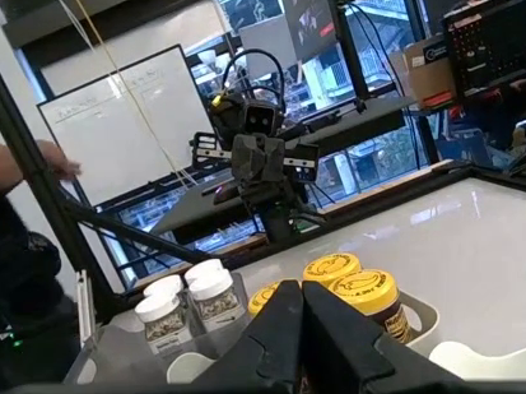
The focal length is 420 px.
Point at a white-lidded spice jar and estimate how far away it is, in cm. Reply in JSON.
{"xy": [219, 306], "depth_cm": 42.4}
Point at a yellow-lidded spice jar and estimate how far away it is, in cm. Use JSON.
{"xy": [366, 288], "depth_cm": 28.4}
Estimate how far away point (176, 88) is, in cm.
321.7
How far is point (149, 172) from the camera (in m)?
3.435
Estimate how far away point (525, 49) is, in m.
2.209
